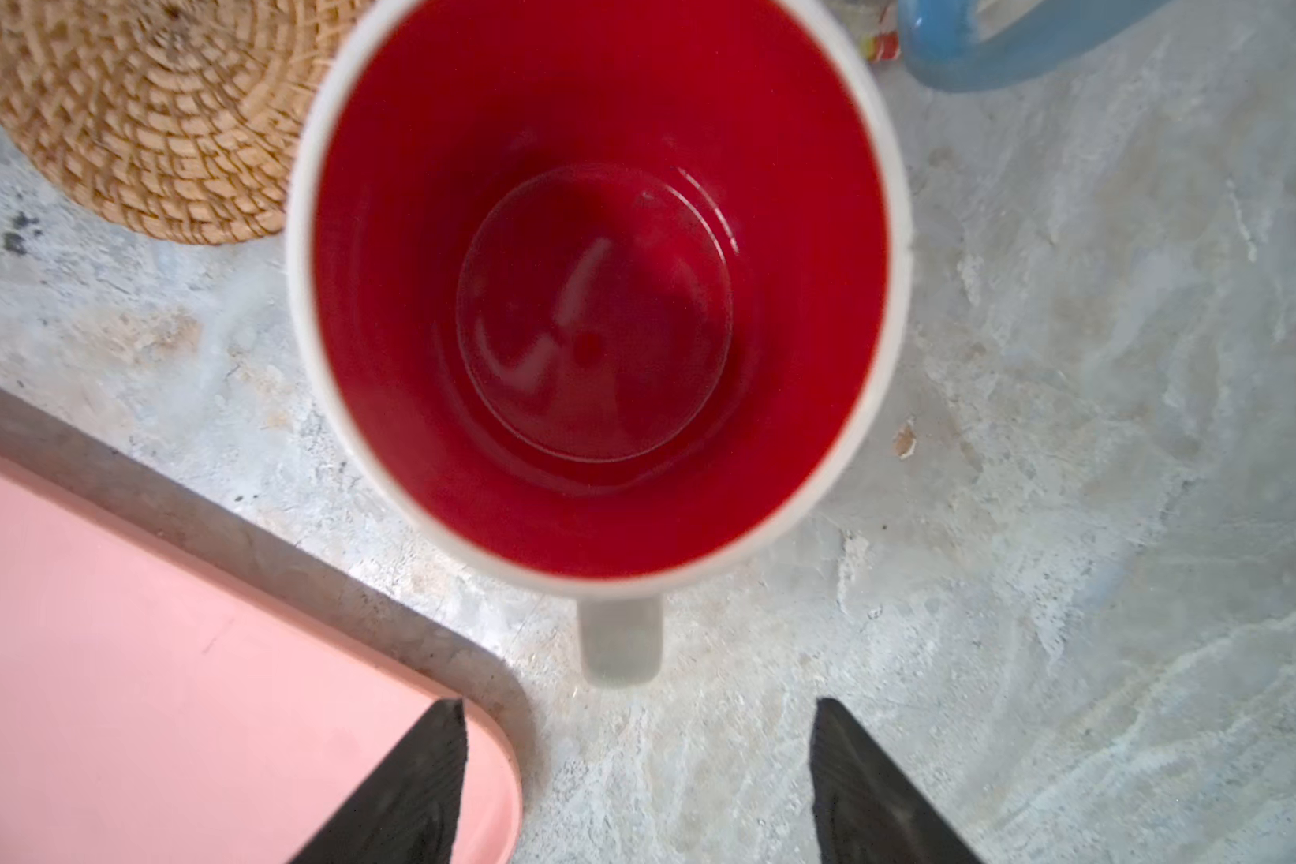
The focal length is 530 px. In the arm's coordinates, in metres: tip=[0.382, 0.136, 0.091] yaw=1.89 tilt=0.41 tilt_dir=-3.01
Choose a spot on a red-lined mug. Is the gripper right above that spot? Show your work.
Red-lined mug: pixel (592, 247)
Spot straight below the gripper: (599, 584)
Gap right in the picture ≈ -0.003 m
Gap up in the picture ≈ 0.093 m
Picture right, in the arm's axes = (cos(yaw), sin(yaw)) = (cos(1.89), sin(1.89)) = (-0.314, 0.949)
Picture up, in the arm's axes = (-sin(yaw), cos(yaw)) = (-0.949, -0.314)
Move = gap right × picture right + gap up × picture up = -0.003 × (-0.314, 0.949) + 0.093 × (-0.949, -0.314) = (-0.087, -0.032) m
Goal = tip + move = (0.382, 0.136) + (-0.087, -0.032) = (0.295, 0.104) m
Length of the move = √((-0.087)² + (-0.032)²) = 0.093 m
Lined up (within 0.02 m)? 0.093 ≥ 0.02, so no
